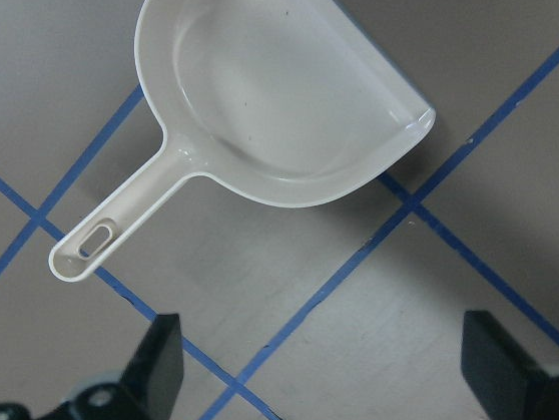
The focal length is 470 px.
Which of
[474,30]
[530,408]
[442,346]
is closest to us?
[530,408]

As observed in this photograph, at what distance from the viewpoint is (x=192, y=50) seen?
0.387 m

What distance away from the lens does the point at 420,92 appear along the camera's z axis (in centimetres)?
38.6

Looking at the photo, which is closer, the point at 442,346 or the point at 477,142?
the point at 477,142

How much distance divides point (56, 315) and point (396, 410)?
334 millimetres

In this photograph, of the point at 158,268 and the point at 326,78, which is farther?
the point at 158,268

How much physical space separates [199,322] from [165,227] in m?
0.095

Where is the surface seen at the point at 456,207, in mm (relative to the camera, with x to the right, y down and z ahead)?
(153, -2, 403)

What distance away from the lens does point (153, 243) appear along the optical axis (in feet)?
1.403

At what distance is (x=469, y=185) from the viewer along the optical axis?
39.8 centimetres

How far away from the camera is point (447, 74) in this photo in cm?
38.3

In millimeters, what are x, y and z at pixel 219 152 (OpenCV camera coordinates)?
(-50, -48, 390)

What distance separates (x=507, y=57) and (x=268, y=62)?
0.639 ft

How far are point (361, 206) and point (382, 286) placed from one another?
0.246ft

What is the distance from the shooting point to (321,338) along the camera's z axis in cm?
43.4

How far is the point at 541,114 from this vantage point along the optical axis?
383 millimetres

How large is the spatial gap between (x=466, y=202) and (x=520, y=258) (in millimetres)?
70

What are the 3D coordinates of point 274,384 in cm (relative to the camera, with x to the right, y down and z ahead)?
(-0.4, 16.5, 44.6)

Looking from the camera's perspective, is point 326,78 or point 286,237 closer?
point 326,78

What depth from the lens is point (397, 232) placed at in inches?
16.15

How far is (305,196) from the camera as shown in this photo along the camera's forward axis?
0.388m

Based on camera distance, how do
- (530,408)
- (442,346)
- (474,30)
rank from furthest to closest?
(442,346) > (474,30) > (530,408)

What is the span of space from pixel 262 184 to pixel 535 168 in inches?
9.08
